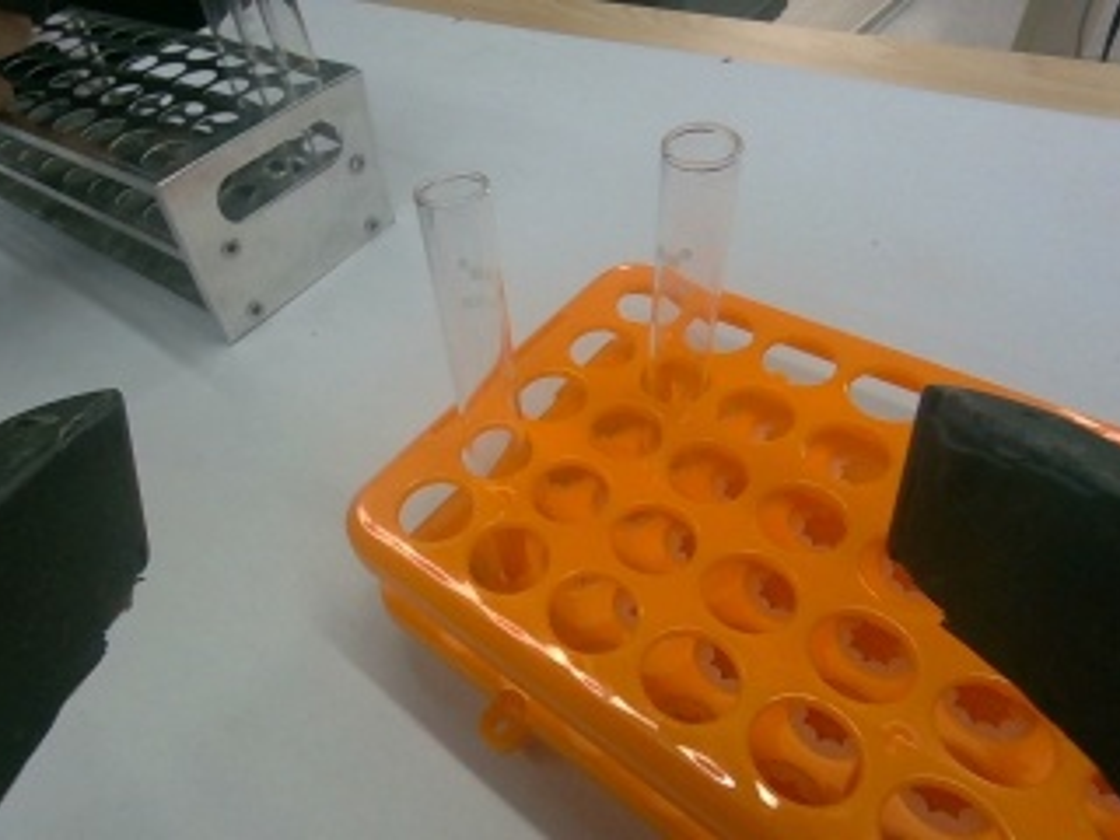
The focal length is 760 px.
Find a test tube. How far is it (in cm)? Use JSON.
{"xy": [694, 183], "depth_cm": 14.3}
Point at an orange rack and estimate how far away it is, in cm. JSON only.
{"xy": [617, 544], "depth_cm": 16.6}
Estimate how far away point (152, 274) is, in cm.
33.1
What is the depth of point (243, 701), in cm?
20.6
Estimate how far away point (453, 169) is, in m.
0.384
